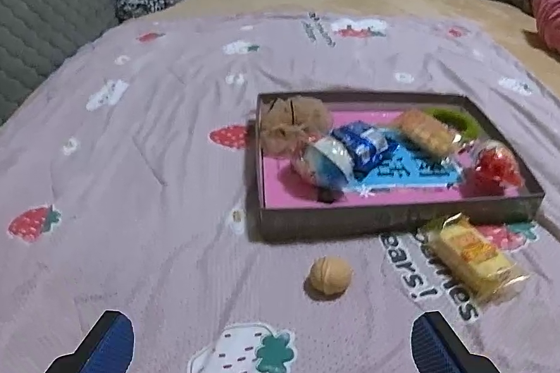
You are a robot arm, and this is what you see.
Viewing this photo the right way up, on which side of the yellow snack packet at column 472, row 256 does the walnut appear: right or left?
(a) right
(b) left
b
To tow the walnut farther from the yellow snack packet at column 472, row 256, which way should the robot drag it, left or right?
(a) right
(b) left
b
